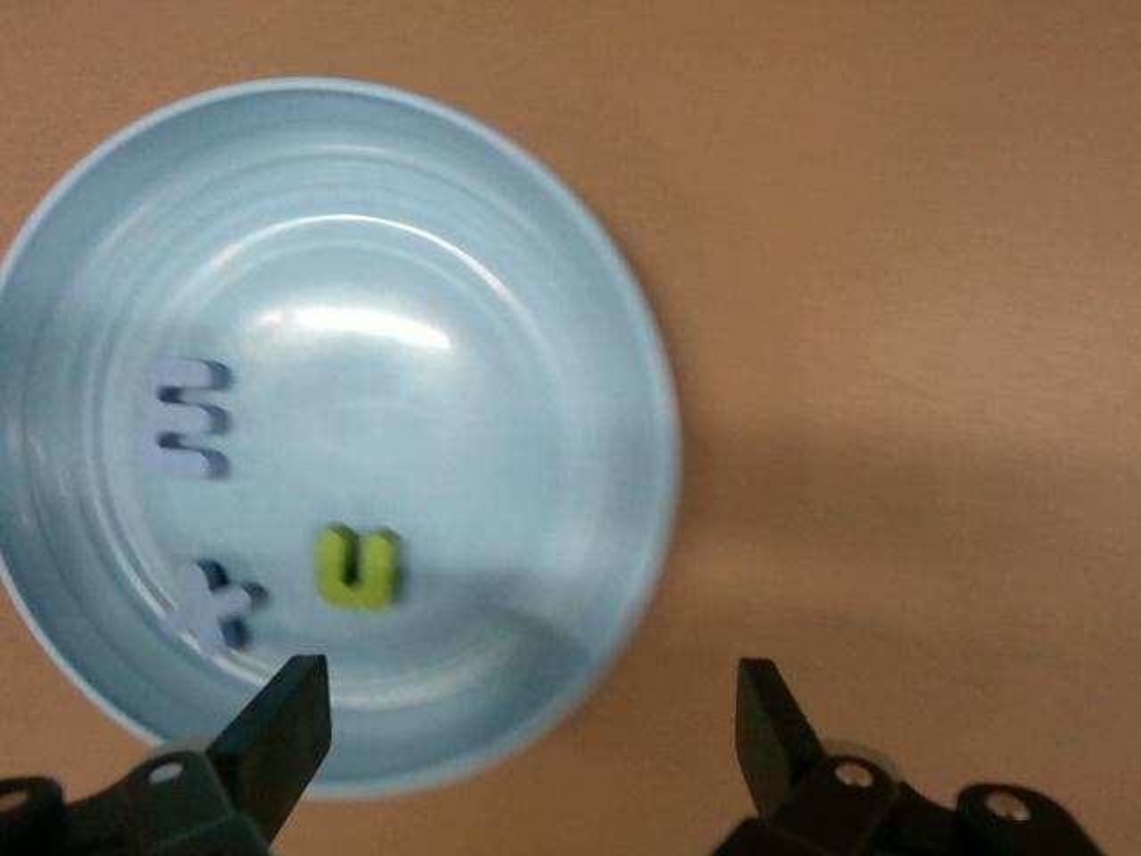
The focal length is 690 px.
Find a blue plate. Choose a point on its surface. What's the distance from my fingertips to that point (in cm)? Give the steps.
Where the fingertips would meet: pixel (532, 696), depth ≈ 16.4 cm
Blue plate: pixel (414, 330), depth ≈ 20.8 cm
Forward = object depth − fingertip depth = 20.8 − 16.4 = 4.4 cm
Right of the fingertips ≈ -3.8 cm
Down from the fingertips ≈ -9.4 cm
Straight-line distance = √(forward² + right² + down²) = √(4.4² + (-3.8)² + (-9.4)²) = 11.1 cm
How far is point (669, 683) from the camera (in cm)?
21.7
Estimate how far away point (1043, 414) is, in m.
0.20
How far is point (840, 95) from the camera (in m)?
0.20
